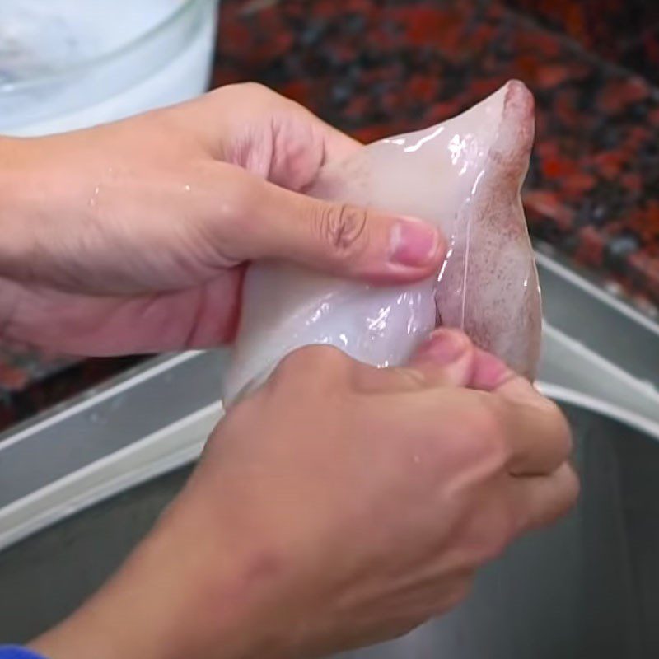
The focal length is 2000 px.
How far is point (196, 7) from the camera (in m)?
0.772
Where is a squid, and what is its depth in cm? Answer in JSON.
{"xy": [466, 281], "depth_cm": 61.8}
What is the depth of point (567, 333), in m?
0.766
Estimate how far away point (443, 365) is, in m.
0.594
